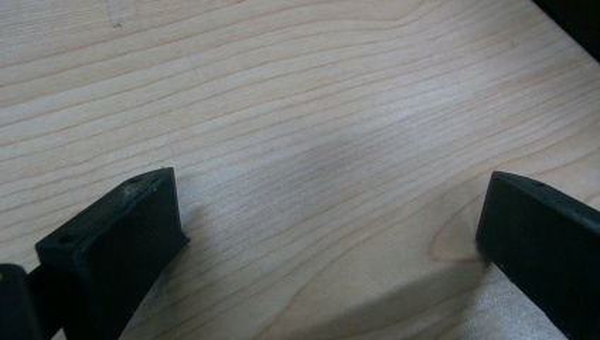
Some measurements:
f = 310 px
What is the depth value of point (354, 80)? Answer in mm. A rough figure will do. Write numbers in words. One hundred twenty-three millimetres
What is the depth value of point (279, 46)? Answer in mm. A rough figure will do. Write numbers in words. One hundred thirty-one millimetres
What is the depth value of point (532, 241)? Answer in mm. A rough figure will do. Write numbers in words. Sixty-nine millimetres
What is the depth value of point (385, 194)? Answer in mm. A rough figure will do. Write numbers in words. One hundred two millimetres
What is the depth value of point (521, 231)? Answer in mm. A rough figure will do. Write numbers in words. Seventy-two millimetres
